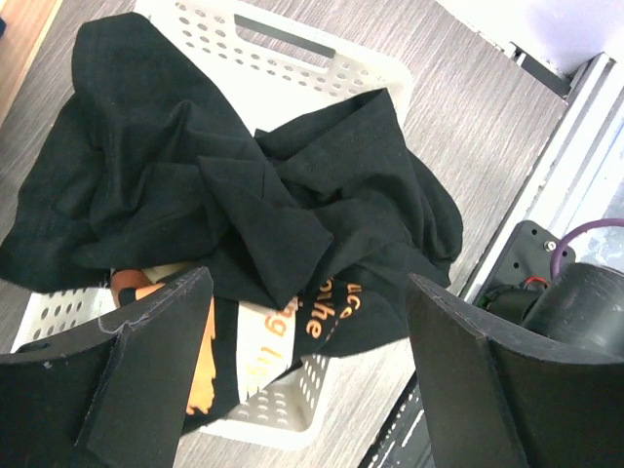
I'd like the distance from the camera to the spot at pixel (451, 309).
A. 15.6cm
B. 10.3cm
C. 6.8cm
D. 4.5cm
B.
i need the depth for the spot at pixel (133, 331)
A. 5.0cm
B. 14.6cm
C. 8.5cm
C.
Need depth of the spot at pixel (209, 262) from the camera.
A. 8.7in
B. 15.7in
A.
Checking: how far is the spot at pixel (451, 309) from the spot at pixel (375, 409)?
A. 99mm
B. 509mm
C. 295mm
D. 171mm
C.
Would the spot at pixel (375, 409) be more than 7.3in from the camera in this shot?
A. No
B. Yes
B.
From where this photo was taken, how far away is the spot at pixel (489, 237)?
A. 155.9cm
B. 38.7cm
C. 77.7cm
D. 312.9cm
B.
